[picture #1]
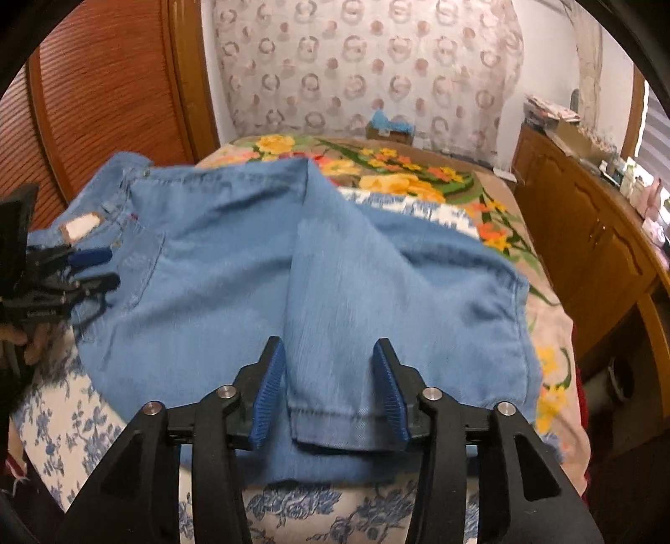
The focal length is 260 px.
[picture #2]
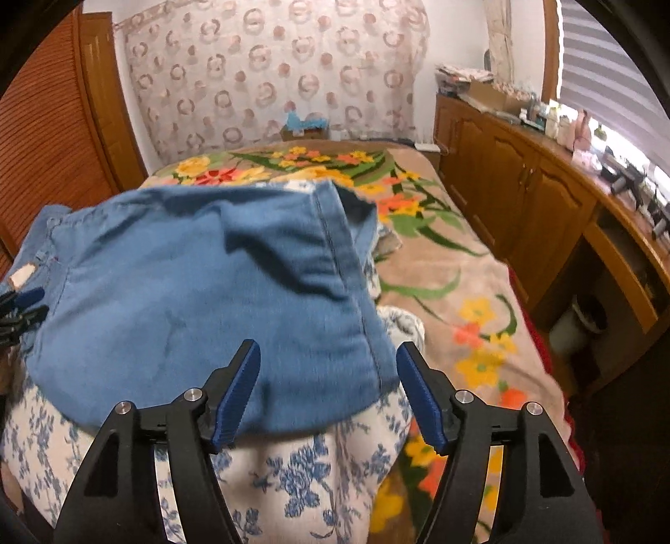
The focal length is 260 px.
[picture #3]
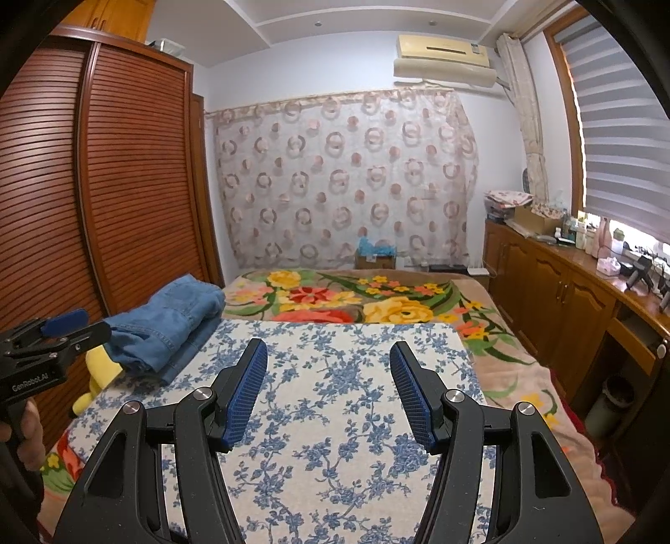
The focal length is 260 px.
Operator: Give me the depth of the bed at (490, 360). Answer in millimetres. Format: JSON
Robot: {"answer_mm": 714}
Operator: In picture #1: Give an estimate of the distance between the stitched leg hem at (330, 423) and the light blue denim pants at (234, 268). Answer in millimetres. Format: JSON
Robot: {"answer_mm": 126}
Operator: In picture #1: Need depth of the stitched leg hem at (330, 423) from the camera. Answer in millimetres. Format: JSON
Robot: {"answer_mm": 109}
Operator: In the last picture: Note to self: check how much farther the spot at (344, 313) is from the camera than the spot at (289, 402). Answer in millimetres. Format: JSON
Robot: {"answer_mm": 782}
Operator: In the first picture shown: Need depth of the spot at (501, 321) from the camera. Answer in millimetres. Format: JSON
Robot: {"answer_mm": 172}
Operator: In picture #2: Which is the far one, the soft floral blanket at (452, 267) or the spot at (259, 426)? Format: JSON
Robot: {"answer": "soft floral blanket at (452, 267)"}
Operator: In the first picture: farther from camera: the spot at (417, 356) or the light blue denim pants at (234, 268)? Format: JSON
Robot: {"answer": "light blue denim pants at (234, 268)"}
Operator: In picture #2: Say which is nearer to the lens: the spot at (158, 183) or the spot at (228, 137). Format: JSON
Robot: {"answer": "spot at (158, 183)"}
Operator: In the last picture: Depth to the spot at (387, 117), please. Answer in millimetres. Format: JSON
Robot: {"answer_mm": 1764}
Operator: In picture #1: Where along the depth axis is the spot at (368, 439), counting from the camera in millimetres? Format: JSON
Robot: {"answer_mm": 102}
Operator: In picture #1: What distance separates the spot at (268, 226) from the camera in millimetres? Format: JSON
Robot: {"answer_mm": 223}
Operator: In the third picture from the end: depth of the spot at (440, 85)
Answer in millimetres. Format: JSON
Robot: {"answer_mm": 1279}
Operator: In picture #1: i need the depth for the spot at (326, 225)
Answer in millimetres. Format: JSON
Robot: {"answer_mm": 181}
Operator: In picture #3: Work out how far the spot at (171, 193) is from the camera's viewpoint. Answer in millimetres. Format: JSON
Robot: {"answer_mm": 1081}
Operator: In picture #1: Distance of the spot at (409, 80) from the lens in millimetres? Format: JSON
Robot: {"answer_mm": 1332}
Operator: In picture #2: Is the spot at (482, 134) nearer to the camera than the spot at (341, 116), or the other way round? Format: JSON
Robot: {"answer": "spot at (482, 134)"}
